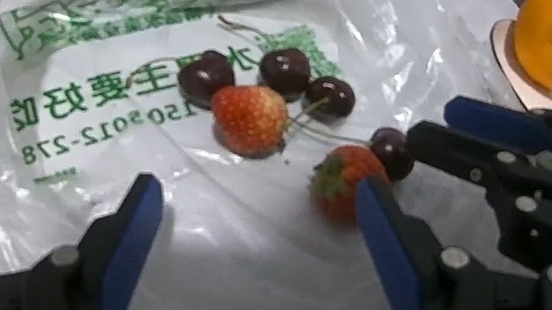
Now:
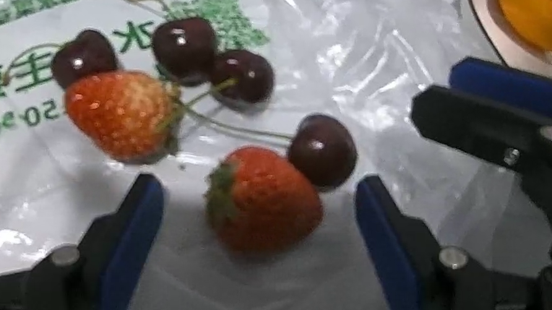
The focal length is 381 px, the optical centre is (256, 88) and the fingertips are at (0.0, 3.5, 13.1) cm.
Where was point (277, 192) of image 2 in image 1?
[371, 175]
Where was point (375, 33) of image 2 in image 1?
[426, 67]
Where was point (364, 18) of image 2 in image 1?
[417, 55]
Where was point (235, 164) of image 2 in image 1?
[343, 155]
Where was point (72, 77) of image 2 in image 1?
[199, 86]
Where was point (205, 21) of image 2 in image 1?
[300, 52]
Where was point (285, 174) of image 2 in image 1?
[375, 164]
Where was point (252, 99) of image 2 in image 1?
[338, 115]
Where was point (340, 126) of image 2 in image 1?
[404, 135]
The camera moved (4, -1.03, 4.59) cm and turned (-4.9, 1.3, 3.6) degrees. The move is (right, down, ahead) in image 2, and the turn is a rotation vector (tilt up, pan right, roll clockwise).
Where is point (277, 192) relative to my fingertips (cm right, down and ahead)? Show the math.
Same point in image 1: (371, 175)
Lens distortion: too large to triangulate
Depth by eye ≈ 10.7 cm
Right of the camera = (x - centre x) × depth / focal length = (277 - 256) × 10.7 / 381 = 0.6 cm
Down from the camera = (y - centre y) × depth / focal length = (192 - 88) × 10.7 / 381 = 2.9 cm
Offset = (right, down, depth) - fingertips = (0.6, 2.9, 10.7) - (0.0, 3.5, 13.1) = (0.6, -0.6, -2.4) cm
Between the fingers? maybe
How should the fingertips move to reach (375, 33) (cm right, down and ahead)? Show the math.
Same point in image 1: (426, 67)
Lens distortion: too large to triangulate
Depth by eye ≈ 15.7 cm
Right of the camera ≈ 5.1 cm
Down from the camera ≈ -2.4 cm
Offset = (right, down, depth) - fingertips = (5.1, -2.4, 15.7) - (0.0, 3.5, 13.1) = (5.1, -5.9, 2.6) cm
Between the fingers? no
